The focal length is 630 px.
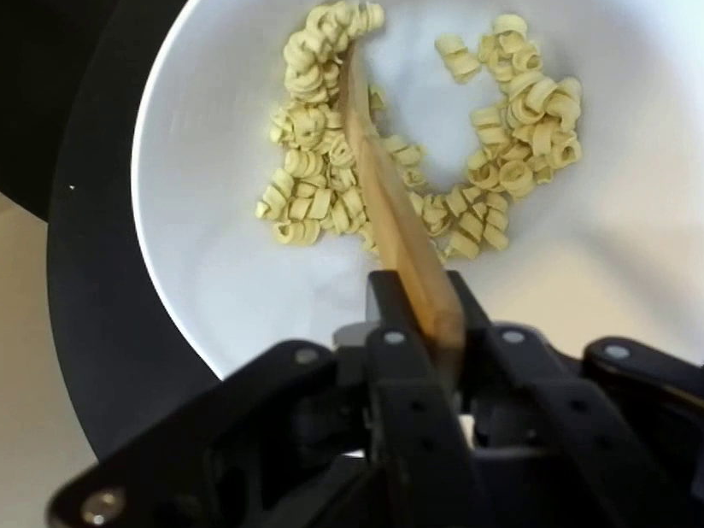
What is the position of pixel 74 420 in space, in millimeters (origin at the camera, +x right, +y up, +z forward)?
(-428, -242, 940)

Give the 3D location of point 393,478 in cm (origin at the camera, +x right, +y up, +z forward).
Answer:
(0.5, -2.9, 8.4)

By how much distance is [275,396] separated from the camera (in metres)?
0.108

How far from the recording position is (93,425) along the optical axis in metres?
0.637

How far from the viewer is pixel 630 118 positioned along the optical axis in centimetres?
28.3

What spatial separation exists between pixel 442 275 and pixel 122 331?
1.538ft

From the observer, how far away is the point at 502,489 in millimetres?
91

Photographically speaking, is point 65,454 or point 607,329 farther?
point 65,454

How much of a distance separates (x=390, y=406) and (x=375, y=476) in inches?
0.44

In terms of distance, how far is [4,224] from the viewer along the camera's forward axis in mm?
1202

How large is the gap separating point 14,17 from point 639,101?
2.331ft

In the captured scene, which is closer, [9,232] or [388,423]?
[388,423]

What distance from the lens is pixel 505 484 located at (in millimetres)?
92

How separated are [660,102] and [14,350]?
3.395ft

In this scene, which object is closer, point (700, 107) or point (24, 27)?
point (700, 107)

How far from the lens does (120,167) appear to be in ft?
1.542

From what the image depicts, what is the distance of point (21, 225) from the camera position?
3.977 feet
